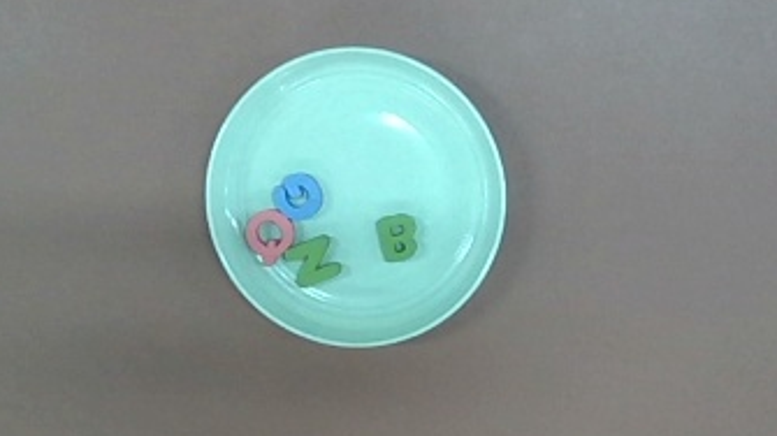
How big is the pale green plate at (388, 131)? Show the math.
True size ≈ 20.0 cm
Edges: (205, 197), (506, 197)
Apparent size = 506 - 205 = 301 px
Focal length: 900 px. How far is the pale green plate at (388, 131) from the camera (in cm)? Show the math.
Distance = focal length × true size / apparent size = 900 × 20.0 / 301 = 59.8 cm
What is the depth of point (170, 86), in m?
0.610
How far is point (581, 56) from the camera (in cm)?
59.5
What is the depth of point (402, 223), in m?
0.611
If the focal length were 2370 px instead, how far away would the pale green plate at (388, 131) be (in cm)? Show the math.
Distance = focal length × true size / apparent size = 2370 × 20.0 / 301 = 157.5 cm
